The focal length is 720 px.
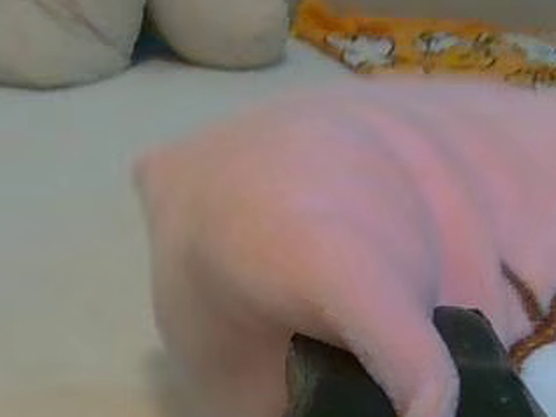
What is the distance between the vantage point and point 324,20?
1282 mm

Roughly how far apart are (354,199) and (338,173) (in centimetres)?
1.2

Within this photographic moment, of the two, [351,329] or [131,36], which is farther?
[131,36]

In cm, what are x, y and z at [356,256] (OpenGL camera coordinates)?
(0.9, -0.6, -8.5)

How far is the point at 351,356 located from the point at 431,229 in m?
0.05

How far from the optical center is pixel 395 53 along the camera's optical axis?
3.733 feet

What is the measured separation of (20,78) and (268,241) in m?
0.94

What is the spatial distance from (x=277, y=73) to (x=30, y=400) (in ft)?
2.34

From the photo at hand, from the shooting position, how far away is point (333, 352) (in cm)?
7.4

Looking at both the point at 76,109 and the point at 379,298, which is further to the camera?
the point at 76,109

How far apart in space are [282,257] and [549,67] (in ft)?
3.76

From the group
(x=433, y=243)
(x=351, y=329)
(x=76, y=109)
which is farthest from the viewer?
(x=76, y=109)

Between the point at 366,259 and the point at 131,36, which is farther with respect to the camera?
the point at 131,36

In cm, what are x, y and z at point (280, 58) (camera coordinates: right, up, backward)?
(0.6, 22.7, -112.6)

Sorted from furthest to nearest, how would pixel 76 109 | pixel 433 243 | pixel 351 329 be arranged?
pixel 76 109
pixel 433 243
pixel 351 329

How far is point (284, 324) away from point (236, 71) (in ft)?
3.28

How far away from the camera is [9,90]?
950mm

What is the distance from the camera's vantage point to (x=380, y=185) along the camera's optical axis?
0.11 metres

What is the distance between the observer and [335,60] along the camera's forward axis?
3.707 feet

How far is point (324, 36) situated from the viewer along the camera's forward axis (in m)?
1.22

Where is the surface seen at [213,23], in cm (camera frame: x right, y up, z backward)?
(-8.8, 25.6, -103.9)

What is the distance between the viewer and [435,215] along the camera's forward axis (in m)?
0.12

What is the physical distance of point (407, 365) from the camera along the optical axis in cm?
6.8
